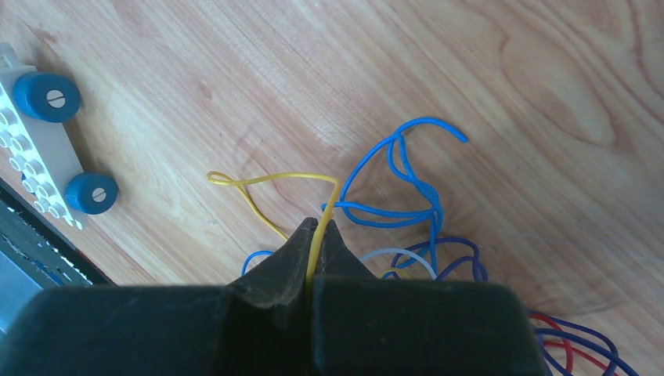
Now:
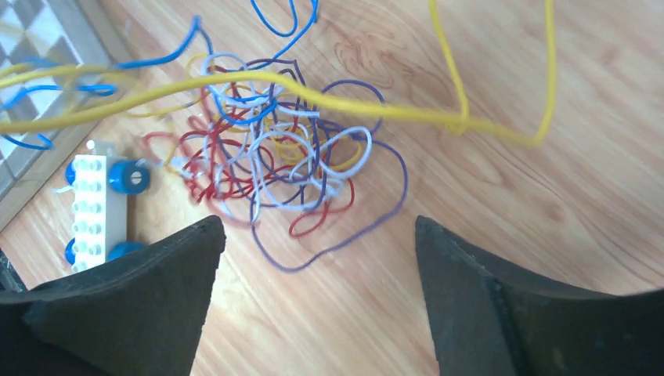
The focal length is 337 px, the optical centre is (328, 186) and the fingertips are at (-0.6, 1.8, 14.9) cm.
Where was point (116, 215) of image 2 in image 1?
[55, 149]
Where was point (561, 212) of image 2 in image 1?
out of view
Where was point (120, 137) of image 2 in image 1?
[20, 32]
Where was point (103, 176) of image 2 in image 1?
[9, 102]
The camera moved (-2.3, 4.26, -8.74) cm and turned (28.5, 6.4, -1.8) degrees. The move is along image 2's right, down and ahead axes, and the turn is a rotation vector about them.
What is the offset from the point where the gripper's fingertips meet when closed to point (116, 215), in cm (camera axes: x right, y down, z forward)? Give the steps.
In image 1: (55, 149)
Lens distortion: small
With the camera's turn undone = (55, 149) rotated by (-28.5, -6.4, 1.8) degrees = (-39, 318)
Parallax in x = -39 − 116 = -155 px
Pixels from centre = -39 − 328 = -367 px
Depth = (focal length × move right − pixels from centre × move ahead) / parallax = (337 × (-2.3) − (-367) × (-8.74)) / (-155) = (-775.1 − 3207.58) / (-155) = -3982.68 / (-155) = 25.7 cm
Right of the camera ≈ -16.4 cm
Down from the camera ≈ 2.2 cm
From the fingertips = (right, down, depth) − fingertips = (-16.4, 2.2, 25.7) − (-0.6, 1.8, 14.9) = (-15.8, 0.4, 10.8) cm
If I closed now, would that point be between the fingertips? no
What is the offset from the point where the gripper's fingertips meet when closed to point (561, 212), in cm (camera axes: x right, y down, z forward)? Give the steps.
In image 1: out of view, so can't triangulate
Depth by eye ≈ 17.7 cm
Right of the camera ≈ 12.4 cm
Down from the camera ≈ 1.4 cm
From the fingertips = (right, down, depth) − fingertips = (12.4, 1.4, 17.7) − (-0.6, 1.8, 14.9) = (13.0, -0.4, 2.8) cm
If I closed now, would that point be between the fingertips? no
